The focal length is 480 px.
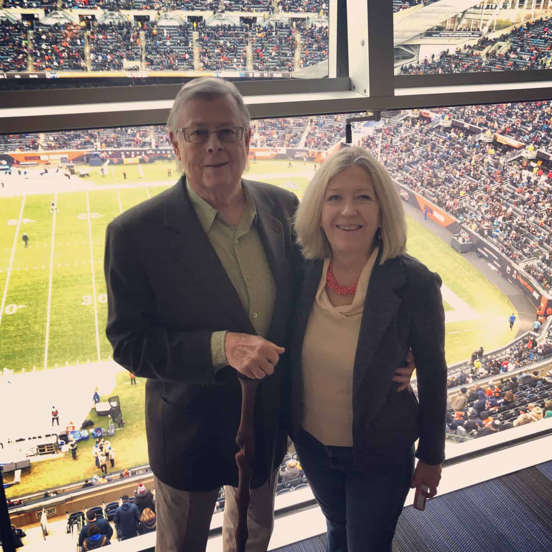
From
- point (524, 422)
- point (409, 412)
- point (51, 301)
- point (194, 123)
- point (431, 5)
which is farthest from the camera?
point (51, 301)

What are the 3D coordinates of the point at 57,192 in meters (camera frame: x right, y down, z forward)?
(-1.22, -0.47, 2.68)

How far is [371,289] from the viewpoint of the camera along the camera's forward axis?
1.47m

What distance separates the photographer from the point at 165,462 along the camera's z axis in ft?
5.02

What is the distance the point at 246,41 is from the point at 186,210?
953 mm

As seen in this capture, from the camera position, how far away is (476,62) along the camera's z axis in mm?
2277

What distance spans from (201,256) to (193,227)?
0.09 m

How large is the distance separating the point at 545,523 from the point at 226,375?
197 cm

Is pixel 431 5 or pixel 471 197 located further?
pixel 471 197

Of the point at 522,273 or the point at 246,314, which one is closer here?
the point at 246,314

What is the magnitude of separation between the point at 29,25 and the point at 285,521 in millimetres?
2437

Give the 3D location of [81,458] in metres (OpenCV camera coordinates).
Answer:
(-1.28, 1.20, 3.16)

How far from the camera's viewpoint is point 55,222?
343cm

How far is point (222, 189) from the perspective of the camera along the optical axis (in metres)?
1.37

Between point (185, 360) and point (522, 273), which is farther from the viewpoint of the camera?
point (522, 273)

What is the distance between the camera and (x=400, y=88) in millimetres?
2059

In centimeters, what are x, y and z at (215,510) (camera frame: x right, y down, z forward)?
(-32, 125, 255)

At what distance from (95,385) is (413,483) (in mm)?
4658

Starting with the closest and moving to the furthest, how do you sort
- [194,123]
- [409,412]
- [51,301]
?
1. [194,123]
2. [409,412]
3. [51,301]

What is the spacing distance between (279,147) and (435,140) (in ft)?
5.26

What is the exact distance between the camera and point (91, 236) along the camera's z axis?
3.11 m

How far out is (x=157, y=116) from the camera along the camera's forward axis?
166 centimetres

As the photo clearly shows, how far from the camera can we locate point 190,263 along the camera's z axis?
1.38 metres
